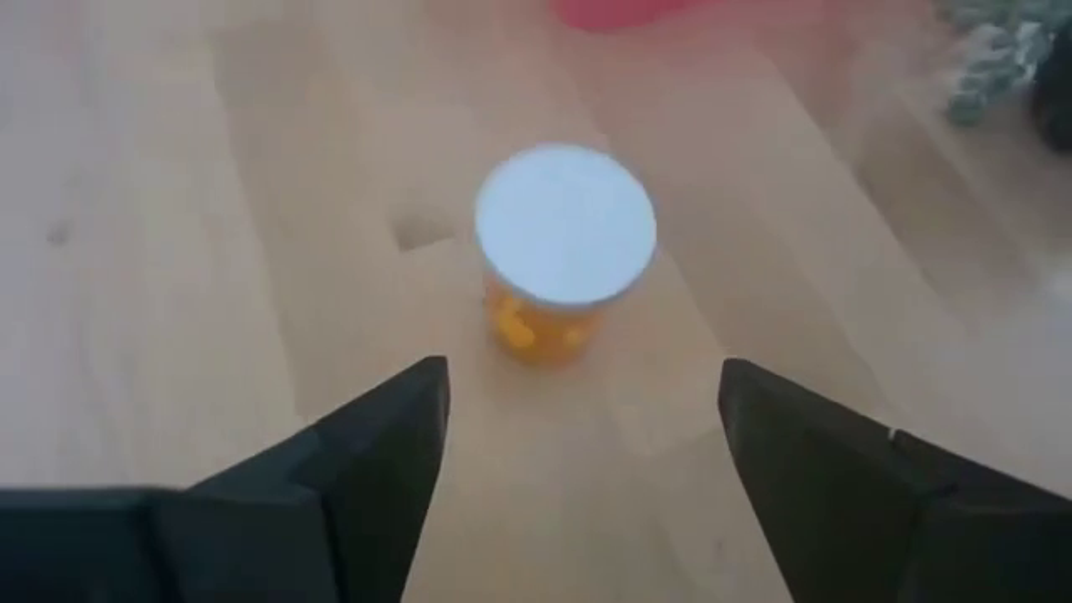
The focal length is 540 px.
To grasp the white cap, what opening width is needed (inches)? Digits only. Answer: 1.8
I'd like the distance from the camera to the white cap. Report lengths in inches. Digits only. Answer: 5.4
